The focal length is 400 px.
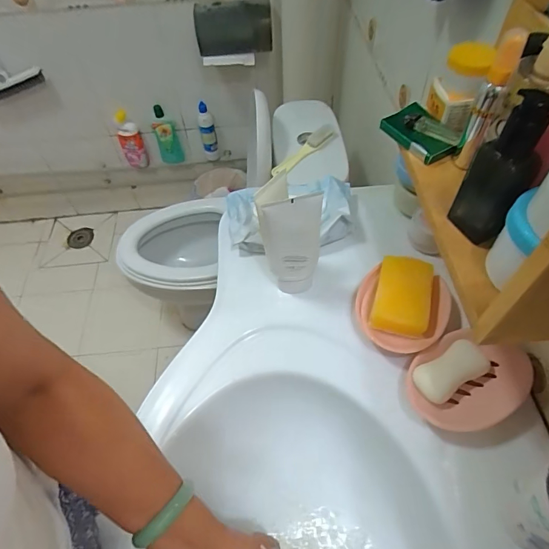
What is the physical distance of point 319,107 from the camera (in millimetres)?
1041

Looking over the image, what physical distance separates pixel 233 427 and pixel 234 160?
1264 mm

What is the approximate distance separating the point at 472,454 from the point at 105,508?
0.393 metres

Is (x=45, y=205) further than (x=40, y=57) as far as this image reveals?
Yes

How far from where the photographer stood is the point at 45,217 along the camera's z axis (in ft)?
6.014

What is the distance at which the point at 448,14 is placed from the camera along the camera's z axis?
612mm

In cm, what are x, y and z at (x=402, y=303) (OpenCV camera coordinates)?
(16.0, 3.6, 50.8)

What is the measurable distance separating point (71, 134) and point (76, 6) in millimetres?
462

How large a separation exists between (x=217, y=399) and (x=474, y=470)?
32.2cm

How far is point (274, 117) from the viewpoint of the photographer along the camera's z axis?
1.069 metres

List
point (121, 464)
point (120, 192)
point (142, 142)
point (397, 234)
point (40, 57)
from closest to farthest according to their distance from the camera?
point (121, 464) < point (397, 234) < point (40, 57) < point (142, 142) < point (120, 192)

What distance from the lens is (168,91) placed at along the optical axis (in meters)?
1.398

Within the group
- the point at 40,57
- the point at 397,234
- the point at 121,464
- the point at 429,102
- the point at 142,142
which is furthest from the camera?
the point at 142,142

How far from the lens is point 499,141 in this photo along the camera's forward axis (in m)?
0.347

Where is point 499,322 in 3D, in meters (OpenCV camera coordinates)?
(0.181, 0.039, 0.326)

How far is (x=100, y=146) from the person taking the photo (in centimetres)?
159.2

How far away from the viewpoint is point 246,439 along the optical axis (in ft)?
1.766

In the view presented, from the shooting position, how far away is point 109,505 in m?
0.345

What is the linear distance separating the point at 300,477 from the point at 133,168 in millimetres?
1463

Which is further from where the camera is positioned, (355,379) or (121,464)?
(355,379)

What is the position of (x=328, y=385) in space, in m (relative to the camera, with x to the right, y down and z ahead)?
(0.071, 0.148, 0.539)

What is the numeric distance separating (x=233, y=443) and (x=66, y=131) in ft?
4.810

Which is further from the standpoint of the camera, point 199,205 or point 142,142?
point 142,142
